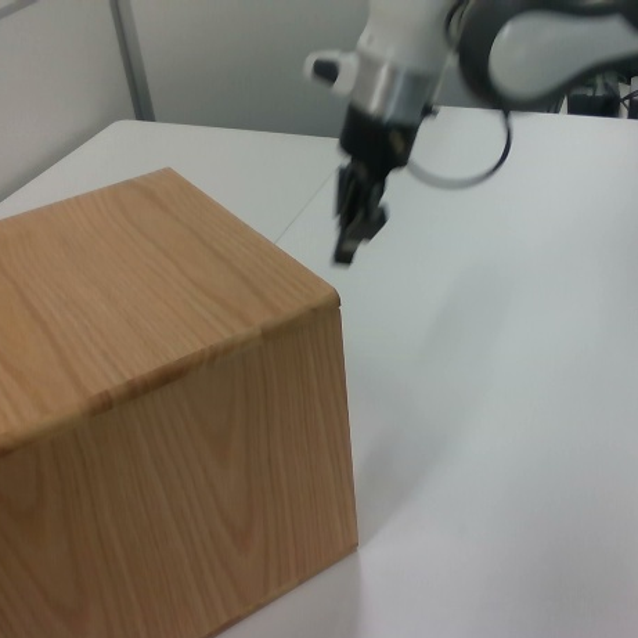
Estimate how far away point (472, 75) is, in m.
0.70
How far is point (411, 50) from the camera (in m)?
0.76
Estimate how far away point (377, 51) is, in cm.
77.3
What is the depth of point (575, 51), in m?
0.68
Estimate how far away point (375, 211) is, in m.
0.83
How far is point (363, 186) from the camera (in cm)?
84.4
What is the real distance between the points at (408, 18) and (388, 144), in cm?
11.9
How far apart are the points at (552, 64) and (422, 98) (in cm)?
14.7
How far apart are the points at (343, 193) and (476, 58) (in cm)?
23.6
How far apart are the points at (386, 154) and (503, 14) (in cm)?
18.9
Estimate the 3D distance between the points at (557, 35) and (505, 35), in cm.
4.1
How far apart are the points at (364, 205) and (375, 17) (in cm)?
18.2
